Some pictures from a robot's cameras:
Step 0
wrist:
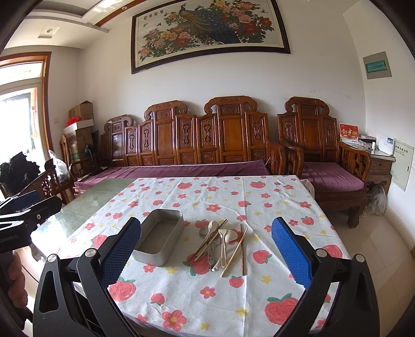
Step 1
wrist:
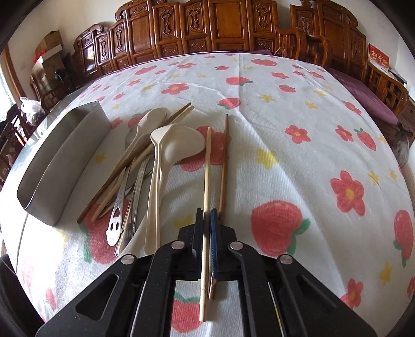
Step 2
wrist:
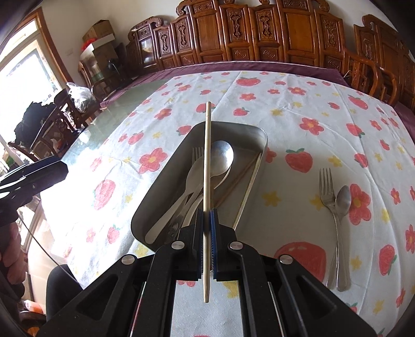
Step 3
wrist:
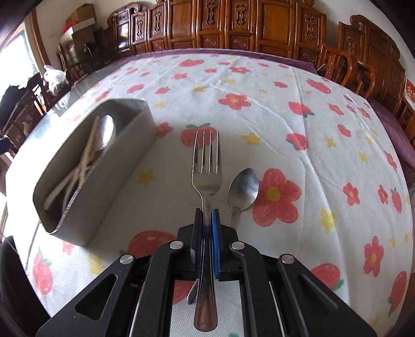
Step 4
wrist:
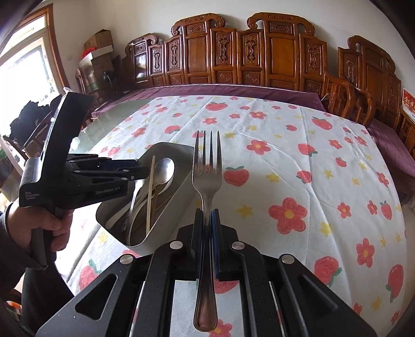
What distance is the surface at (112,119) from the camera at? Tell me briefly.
The depth is 26.2 inches.
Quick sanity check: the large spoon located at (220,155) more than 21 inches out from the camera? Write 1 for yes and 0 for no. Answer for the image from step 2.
0
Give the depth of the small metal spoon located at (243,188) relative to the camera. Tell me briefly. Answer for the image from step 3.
The depth is 6.1 inches.
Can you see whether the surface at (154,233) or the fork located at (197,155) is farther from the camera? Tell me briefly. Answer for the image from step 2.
The fork located at (197,155).
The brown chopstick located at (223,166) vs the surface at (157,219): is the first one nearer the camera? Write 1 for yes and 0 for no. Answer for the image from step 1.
0
